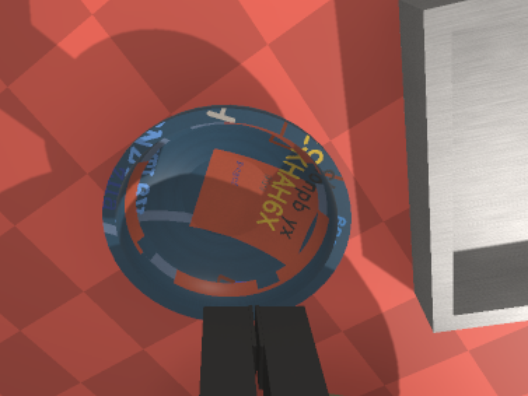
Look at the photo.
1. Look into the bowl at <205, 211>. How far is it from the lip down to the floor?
2.3 cm
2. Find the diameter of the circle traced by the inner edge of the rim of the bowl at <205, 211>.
7.9 cm
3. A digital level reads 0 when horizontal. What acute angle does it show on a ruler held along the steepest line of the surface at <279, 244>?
31°
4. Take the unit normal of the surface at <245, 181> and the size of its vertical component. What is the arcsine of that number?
90°
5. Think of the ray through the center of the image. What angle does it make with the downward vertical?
28°
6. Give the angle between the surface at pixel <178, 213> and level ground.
24°
